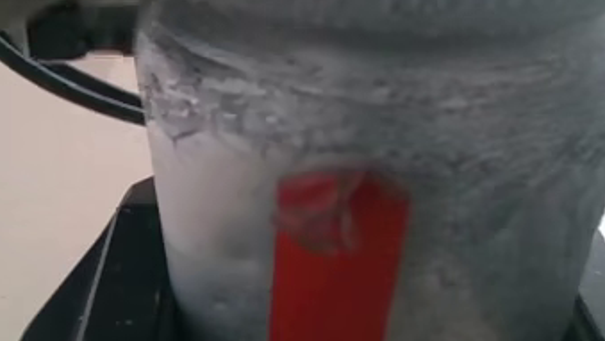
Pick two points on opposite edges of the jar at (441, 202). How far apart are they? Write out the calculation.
True size ≈ 3.9 cm
Opposite edges: (155, 172), (599, 220)
Size in the image = √((599 − 155)² + (220 − 172)²) = 447 px
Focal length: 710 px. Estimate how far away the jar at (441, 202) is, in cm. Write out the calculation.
Depth = focal length × true size / size in the image = 710 × 3.9 / 447 = 6.2 cm
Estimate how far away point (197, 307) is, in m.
0.064
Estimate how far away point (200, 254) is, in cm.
6.1
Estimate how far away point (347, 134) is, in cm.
5.5
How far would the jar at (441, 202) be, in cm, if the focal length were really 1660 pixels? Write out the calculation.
Depth = focal length × true size / size in the image = 1660 × 3.9 / 447 = 14.5 cm
